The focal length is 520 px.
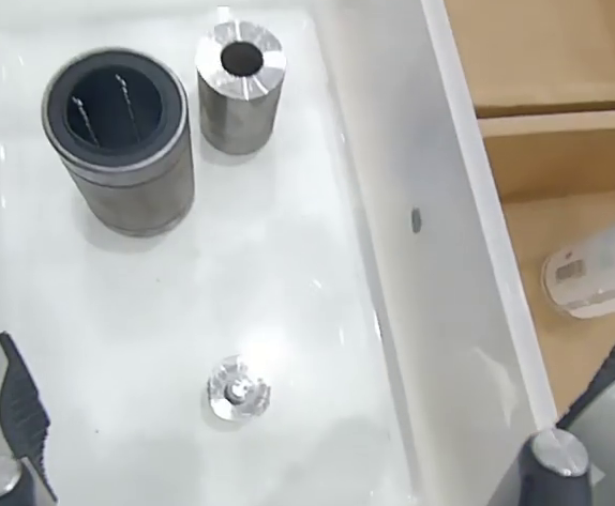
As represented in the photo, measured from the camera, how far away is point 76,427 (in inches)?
8.52

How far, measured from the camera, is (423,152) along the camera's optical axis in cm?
19.9

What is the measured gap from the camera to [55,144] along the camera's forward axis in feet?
0.586

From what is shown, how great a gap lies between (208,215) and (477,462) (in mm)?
164

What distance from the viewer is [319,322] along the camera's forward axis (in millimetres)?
246

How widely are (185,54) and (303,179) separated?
0.092 meters

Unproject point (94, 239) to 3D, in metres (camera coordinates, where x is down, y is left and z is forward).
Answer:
(-0.007, 0.101, 0.242)

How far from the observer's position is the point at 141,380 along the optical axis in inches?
8.91

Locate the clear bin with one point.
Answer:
(449, 78)

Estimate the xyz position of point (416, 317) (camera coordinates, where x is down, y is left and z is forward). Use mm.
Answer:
(28, -47, 222)

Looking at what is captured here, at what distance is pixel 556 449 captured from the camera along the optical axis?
0.260 feet

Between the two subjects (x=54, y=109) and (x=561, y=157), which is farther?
(x=561, y=157)

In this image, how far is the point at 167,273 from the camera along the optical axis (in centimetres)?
24.2

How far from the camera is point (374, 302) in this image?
252 millimetres

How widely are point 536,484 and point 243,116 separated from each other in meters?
0.192

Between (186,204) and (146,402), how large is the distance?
0.093 meters

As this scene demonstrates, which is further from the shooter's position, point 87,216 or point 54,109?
point 87,216

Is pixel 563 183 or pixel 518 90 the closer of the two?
pixel 518 90
